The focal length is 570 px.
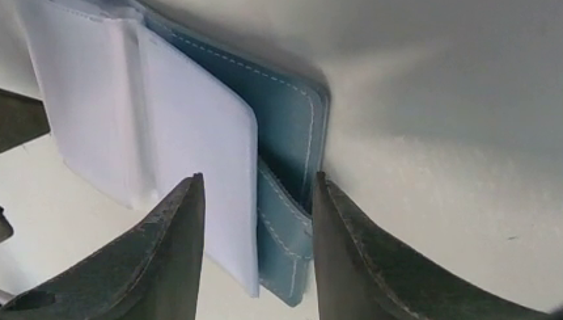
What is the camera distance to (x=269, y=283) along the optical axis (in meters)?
0.23

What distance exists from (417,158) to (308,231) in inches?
1.97

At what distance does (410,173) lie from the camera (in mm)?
157

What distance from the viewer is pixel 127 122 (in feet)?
0.71

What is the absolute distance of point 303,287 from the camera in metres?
0.22

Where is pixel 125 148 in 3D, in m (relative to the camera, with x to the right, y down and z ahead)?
(-0.064, -0.005, 0.229)

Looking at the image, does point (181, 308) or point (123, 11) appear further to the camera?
point (123, 11)

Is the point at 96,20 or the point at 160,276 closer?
the point at 160,276

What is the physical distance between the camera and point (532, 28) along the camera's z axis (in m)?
0.12

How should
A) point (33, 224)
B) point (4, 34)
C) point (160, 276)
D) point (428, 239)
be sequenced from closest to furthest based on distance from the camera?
point (160, 276) < point (428, 239) < point (4, 34) < point (33, 224)

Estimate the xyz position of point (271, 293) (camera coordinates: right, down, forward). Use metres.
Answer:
(-0.004, 0.053, 0.230)

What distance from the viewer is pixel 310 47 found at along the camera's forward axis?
6.14 inches

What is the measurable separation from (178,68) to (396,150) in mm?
76

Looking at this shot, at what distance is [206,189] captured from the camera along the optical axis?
210mm

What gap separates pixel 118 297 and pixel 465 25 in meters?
0.09

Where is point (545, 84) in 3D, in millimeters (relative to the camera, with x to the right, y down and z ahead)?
(56, -16, 120)

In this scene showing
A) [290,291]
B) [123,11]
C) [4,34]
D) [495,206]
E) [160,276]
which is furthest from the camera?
[4,34]

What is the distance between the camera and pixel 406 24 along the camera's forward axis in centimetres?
13.3

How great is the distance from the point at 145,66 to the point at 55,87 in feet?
0.21

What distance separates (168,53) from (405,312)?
0.14 m

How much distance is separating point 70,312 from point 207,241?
16.5 cm

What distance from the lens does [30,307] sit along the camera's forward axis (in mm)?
69

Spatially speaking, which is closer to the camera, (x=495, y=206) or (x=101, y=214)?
(x=495, y=206)
